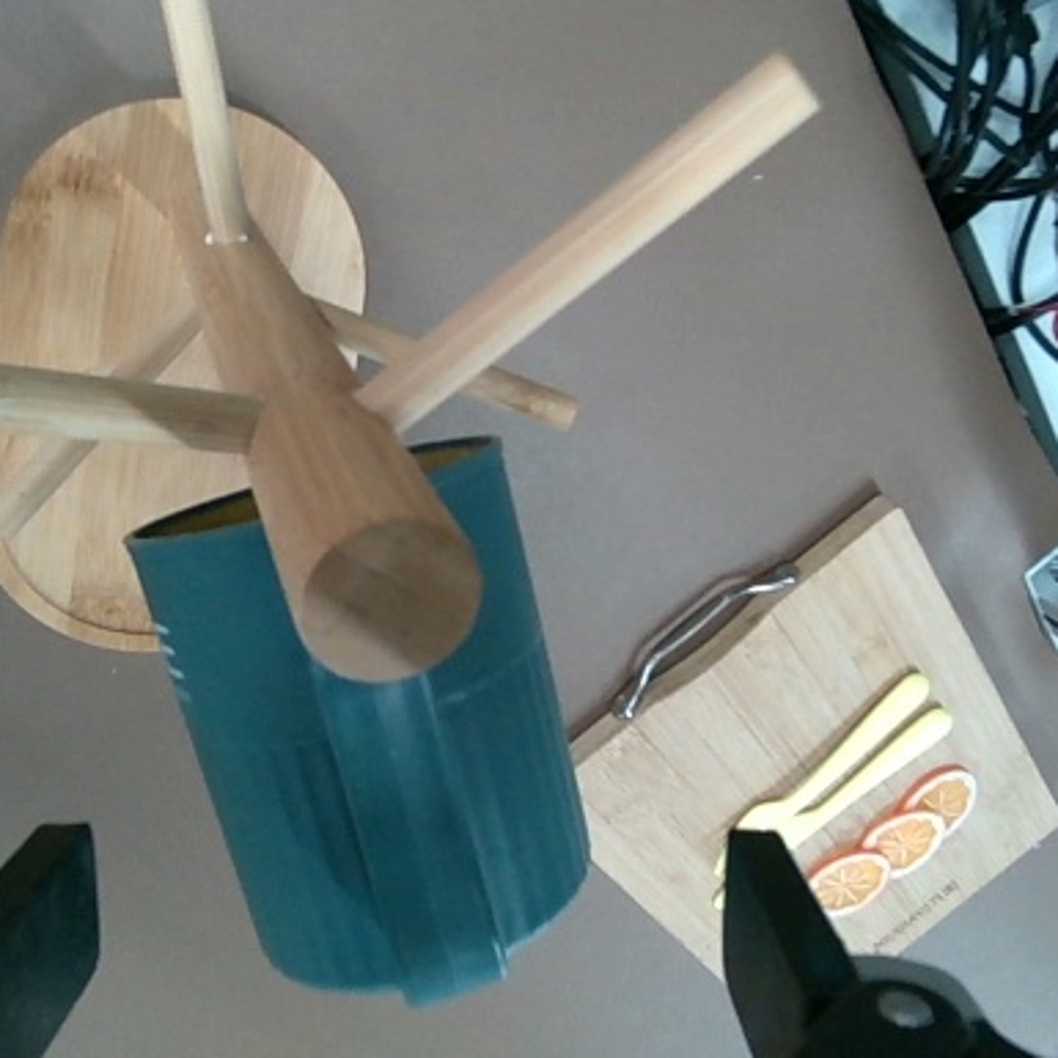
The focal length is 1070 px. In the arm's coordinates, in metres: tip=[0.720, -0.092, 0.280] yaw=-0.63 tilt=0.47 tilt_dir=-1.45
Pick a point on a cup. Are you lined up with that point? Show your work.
Cup: pixel (388, 779)
Spot straight below the gripper: (386, 831)
Gap right in the picture ~ 0.002 m
Gap up in the picture ~ 0.010 m
Picture right, in the arm's axes = (cos(yaw), sin(yaw)) = (cos(-0.63), sin(-0.63)) = (0.808, -0.589)
Picture up, in the arm's axes = (-sin(yaw), cos(yaw)) = (0.589, 0.808)
Move = gap right * picture right + gap up * picture up = 0.002 * (0.808, -0.589) + 0.010 * (0.589, 0.808) = (0.008, 0.007) m
Goal = tip + move = (0.720, -0.092) + (0.008, 0.007) = (0.728, -0.085) m
Length of the move = sqrt(0.008**2 + 0.007**2) = 0.011 m
Lined up (within 0.02 m)? 0.011 < 0.02, so yes
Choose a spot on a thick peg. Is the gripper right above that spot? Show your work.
Thick peg: pixel (344, 504)
Spot straight below the gripper: (386, 831)
Gap right in the picture ~ -0.005 m
Gap up in the picture ~ 0.068 m
Picture right, in the arm's axes = (cos(yaw), sin(yaw)) = (cos(-0.63), sin(-0.63)) = (0.808, -0.589)
Picture up, in the arm's axes = (-sin(yaw), cos(yaw)) = (0.589, 0.808)
Move = gap right * picture right + gap up * picture up = -0.005 * (0.808, -0.589) + 0.068 * (0.589, 0.808) = (0.036, 0.058) m
Goal = tip + move = (0.720, -0.092) + (0.036, 0.058) = (0.756, -0.034) m
Length of the move = sqrt(0.036**2 + 0.058**2) = 0.068 m
Lined up (within 0.02 m)? 0.068 >= 0.02, so no
